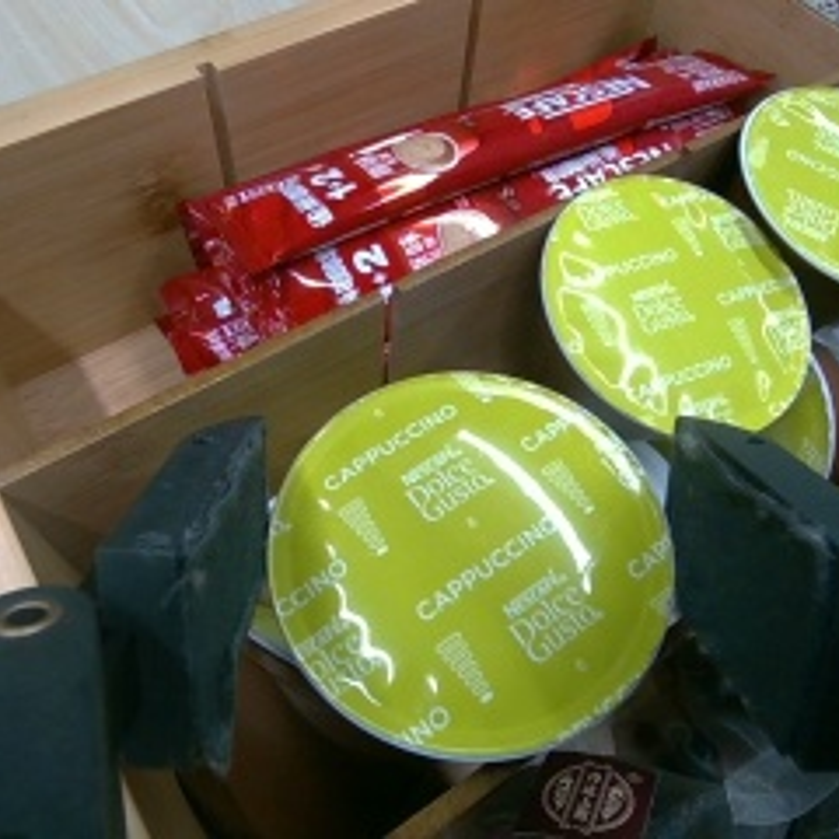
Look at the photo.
The real-world width of the yellow-lidded Dolce Gusto cappuccino capsule near (470, 561) is close to 4 centimetres.
Seen from the camera, the yellow-lidded Dolce Gusto cappuccino capsule near (470, 561) lies at a depth of 10 centimetres.
